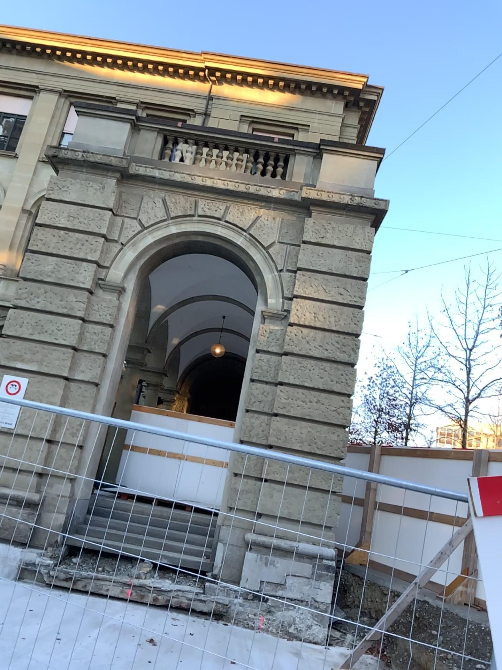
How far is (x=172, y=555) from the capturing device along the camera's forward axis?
2.64m

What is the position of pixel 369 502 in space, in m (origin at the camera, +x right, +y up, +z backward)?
(0.53, -0.77, -2.47)

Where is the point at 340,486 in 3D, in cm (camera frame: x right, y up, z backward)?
(40, -71, -251)

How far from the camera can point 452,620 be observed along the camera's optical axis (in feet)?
7.38

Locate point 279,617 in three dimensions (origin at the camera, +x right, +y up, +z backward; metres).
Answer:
(0.13, -1.28, -2.46)

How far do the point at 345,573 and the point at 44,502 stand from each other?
1.60 m

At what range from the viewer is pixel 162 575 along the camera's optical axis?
2631 mm

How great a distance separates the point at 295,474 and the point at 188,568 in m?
0.68

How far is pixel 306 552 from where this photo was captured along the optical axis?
2480 mm

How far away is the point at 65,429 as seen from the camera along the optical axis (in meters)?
3.04

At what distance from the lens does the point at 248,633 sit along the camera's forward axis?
7.90ft

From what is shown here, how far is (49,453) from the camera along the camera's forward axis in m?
3.02

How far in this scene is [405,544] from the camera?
2371 millimetres

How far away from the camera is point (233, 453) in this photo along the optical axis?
107 inches
